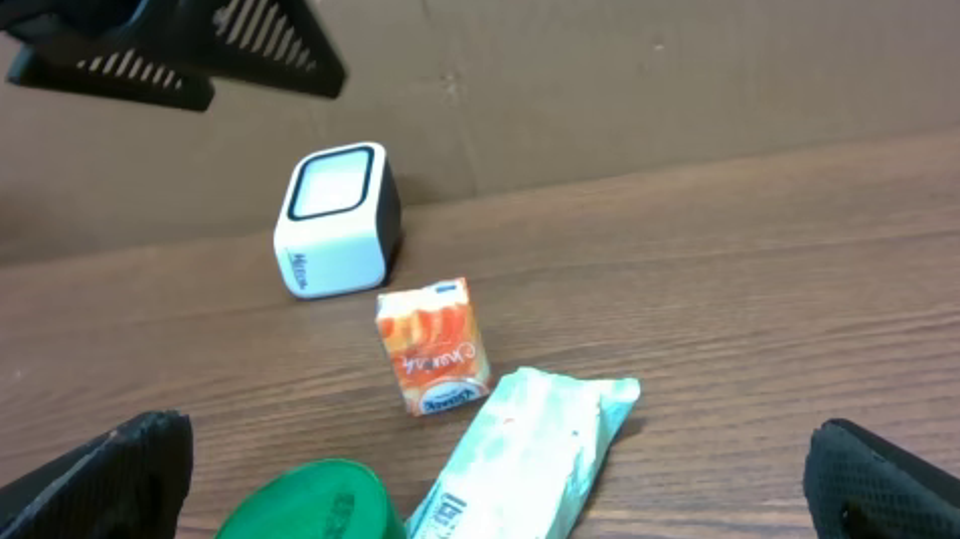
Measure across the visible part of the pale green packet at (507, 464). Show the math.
True span ~ 6.7 cm
Endpoints: (461, 441), (583, 503)
Apparent span = sqrt((583 - 461)**2 + (503 - 441)**2) = 137 px
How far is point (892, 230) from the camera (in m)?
0.44
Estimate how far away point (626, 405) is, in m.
0.33
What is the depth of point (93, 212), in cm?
77.4
